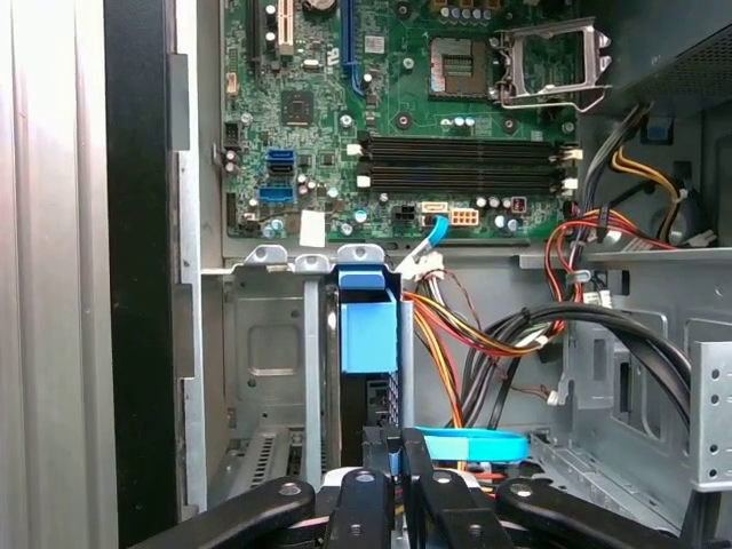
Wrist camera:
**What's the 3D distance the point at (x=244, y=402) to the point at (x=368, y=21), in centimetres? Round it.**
28 cm

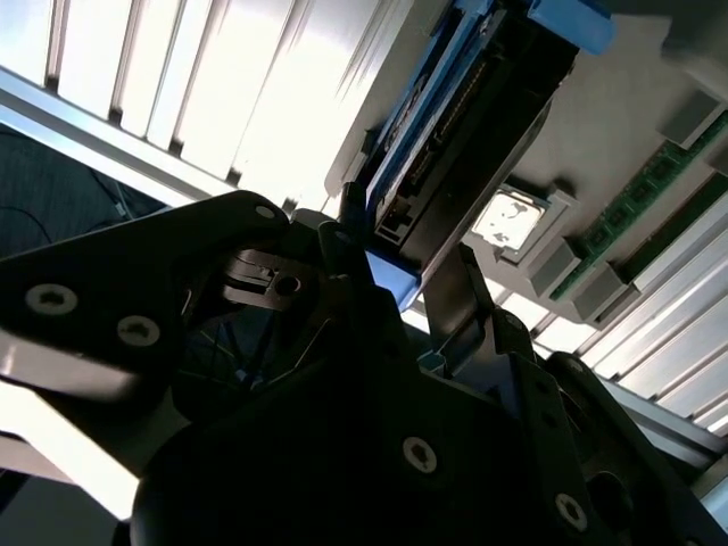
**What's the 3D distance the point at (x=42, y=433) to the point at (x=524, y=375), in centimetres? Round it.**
9 cm

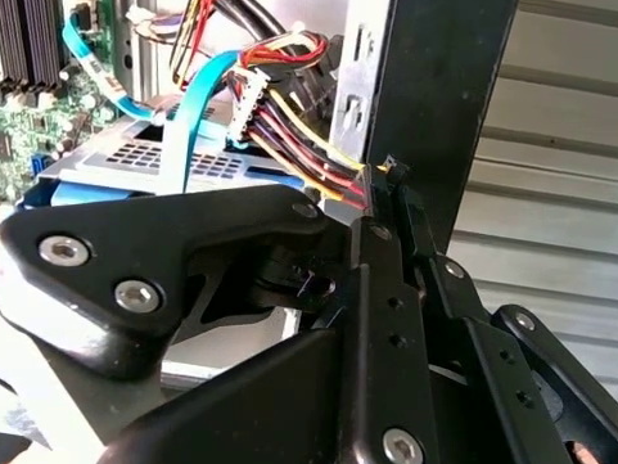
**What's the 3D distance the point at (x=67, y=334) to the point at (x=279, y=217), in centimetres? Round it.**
5 cm

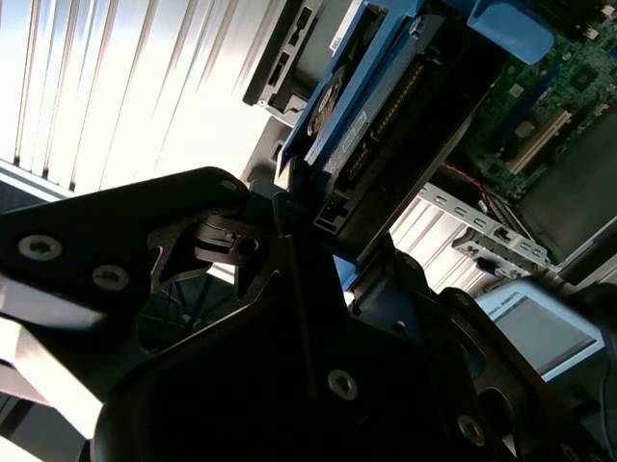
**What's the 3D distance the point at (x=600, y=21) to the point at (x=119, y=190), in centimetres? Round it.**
49 cm

